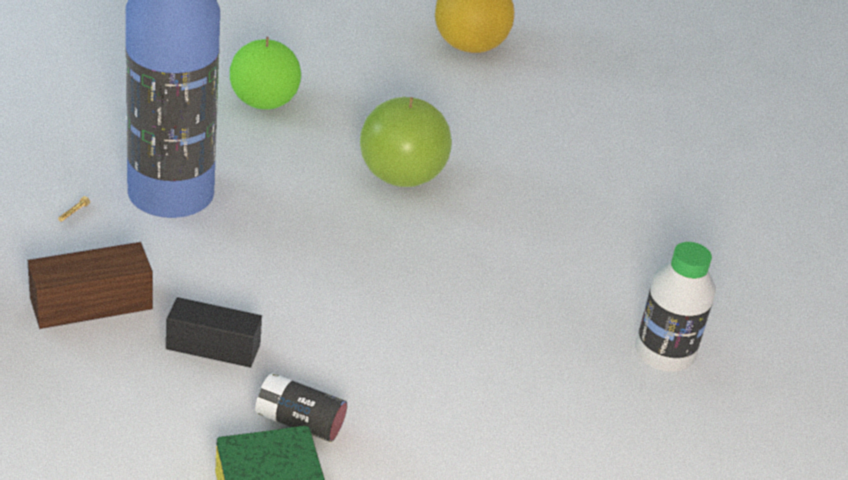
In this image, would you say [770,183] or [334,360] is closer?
[334,360]

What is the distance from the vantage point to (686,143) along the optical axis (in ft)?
5.022

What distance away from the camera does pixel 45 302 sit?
1217 millimetres

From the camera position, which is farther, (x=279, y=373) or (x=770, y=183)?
(x=770, y=183)

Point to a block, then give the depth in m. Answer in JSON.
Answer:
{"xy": [213, 332], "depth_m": 1.208}

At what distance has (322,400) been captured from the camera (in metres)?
1.161

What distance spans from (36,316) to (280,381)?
213 millimetres

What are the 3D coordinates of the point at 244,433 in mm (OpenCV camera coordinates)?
(-128, 138, 1121)

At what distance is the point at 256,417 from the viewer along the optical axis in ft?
3.888

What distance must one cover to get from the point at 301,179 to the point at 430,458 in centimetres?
34.8

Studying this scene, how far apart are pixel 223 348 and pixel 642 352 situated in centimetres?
34.0

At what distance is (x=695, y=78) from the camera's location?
5.328 ft

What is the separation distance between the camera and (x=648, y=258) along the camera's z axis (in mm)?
1386

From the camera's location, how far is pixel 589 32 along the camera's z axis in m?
1.671

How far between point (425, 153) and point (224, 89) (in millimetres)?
246

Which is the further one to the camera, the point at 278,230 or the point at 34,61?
the point at 34,61

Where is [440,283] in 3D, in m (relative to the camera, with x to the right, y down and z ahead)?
(0.014, 0.037, 1.328)

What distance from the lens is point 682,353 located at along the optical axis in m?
1.264
